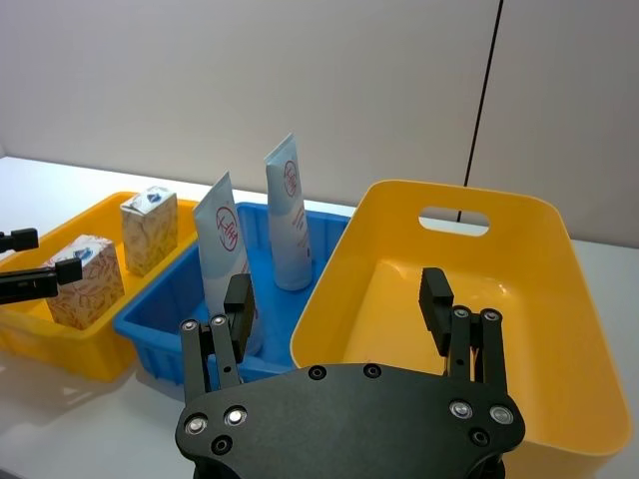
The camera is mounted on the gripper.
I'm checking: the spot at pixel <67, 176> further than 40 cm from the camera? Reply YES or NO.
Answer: YES
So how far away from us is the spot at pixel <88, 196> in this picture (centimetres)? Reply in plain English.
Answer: Relative to the camera, the spot at pixel <88, 196> sits at a depth of 68.3 cm.
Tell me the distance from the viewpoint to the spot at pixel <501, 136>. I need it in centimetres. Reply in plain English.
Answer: The spot at pixel <501, 136> sits 53.5 cm from the camera.
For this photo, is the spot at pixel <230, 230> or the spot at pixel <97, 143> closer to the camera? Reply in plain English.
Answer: Checking the spot at pixel <230, 230> against the spot at pixel <97, 143>, the one with less depth is the spot at pixel <230, 230>.
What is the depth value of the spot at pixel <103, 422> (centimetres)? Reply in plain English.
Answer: The spot at pixel <103, 422> has a depth from the camera of 33.3 cm.
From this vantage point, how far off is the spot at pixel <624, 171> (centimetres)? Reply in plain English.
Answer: The spot at pixel <624, 171> has a depth from the camera of 50.9 cm.
